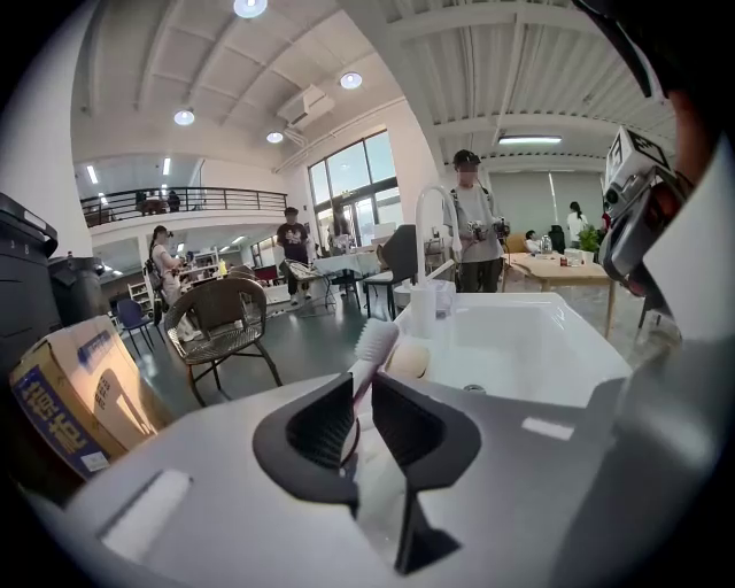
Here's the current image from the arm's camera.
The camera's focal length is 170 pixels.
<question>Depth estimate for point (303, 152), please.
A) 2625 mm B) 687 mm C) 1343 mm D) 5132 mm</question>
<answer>D</answer>
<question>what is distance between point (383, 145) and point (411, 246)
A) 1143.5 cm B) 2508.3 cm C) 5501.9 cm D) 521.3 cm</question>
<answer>D</answer>
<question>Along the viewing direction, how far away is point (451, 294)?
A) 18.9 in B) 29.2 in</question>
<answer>A</answer>
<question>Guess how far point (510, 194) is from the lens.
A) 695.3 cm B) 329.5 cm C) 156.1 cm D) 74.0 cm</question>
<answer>B</answer>
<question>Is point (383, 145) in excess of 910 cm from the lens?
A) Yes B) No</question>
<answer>B</answer>
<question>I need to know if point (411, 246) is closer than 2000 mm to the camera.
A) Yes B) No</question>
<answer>A</answer>
